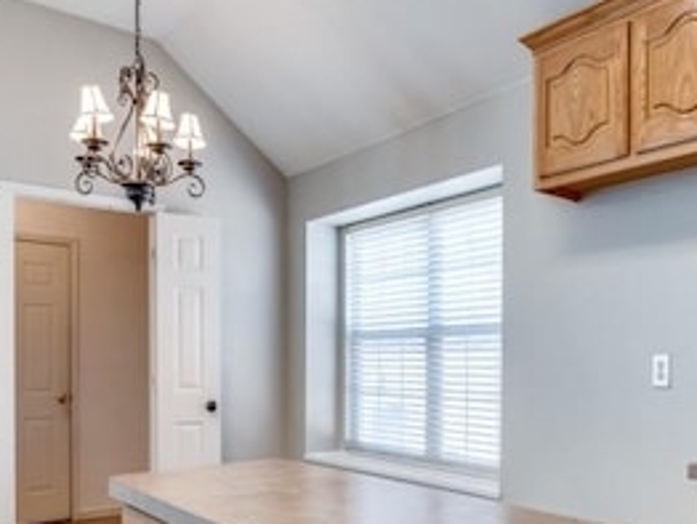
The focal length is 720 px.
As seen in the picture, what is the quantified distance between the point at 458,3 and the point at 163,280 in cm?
232

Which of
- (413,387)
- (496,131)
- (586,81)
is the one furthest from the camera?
(413,387)

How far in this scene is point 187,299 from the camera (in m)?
4.45

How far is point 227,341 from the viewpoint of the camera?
468cm

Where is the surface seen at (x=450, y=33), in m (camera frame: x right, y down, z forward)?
(0.47, -0.96, 3.23)

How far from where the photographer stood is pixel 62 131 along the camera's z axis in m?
4.25

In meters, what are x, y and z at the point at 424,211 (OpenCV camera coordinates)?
(0.45, -0.26, 4.13)

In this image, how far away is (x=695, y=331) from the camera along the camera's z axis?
7.79 ft

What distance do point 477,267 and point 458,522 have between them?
8.52 feet

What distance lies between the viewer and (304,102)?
428 cm

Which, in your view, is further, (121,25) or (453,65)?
(121,25)

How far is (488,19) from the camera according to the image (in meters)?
3.04

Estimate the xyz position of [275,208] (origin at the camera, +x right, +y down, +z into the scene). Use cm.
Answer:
(-44, -31, 497)

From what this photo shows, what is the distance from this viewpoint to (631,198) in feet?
8.67

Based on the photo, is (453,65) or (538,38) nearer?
(538,38)

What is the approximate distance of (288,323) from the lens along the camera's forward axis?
16.1ft

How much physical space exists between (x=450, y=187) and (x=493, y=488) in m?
1.54

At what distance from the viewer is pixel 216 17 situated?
4.13m

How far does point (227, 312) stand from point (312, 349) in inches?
22.8

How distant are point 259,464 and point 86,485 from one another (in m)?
4.19

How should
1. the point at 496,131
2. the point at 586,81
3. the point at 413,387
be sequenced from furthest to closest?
the point at 413,387, the point at 496,131, the point at 586,81

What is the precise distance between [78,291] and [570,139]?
426 centimetres
